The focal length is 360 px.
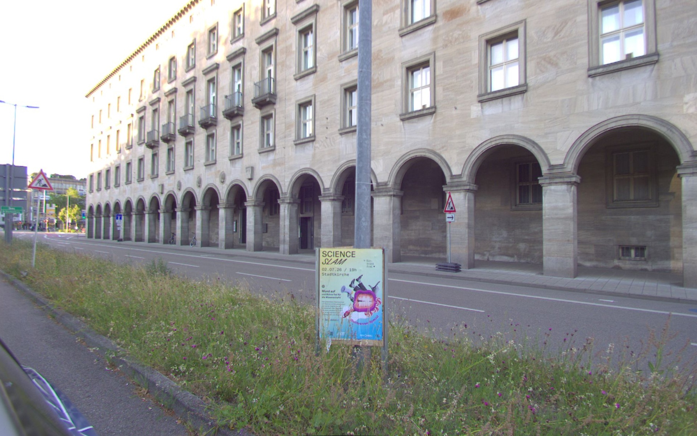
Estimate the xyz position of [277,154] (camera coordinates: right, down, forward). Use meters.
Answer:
(-4.08, -3.79, 22.61)

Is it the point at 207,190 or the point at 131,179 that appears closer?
the point at 207,190

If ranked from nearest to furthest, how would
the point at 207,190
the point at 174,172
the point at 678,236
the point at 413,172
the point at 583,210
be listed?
1. the point at 678,236
2. the point at 583,210
3. the point at 413,172
4. the point at 207,190
5. the point at 174,172

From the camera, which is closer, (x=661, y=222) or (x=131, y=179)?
(x=661, y=222)

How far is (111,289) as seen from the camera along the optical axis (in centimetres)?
692

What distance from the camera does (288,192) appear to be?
71.4 ft

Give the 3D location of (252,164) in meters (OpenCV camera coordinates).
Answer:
(-6.06, -3.44, 24.32)

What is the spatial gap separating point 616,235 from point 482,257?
5.29 metres

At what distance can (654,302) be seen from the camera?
8.87 m

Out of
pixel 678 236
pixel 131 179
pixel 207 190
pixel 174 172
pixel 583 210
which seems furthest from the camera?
pixel 131 179

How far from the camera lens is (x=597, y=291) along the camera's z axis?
10.1 metres

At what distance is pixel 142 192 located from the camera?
3737 cm

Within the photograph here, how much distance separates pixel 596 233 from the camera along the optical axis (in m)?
14.4

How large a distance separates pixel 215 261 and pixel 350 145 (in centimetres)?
917

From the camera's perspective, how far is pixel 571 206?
39.5 ft

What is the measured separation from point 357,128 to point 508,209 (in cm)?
1510

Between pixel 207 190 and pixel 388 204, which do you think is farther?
pixel 207 190

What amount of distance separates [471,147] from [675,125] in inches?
236

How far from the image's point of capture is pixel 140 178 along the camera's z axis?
126ft

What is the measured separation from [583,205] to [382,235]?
8.37m

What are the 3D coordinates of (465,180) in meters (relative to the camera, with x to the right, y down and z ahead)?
(4.90, -1.42, 14.44)

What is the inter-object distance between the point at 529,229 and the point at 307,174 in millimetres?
11661

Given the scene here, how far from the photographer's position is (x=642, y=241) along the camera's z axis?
1345 centimetres
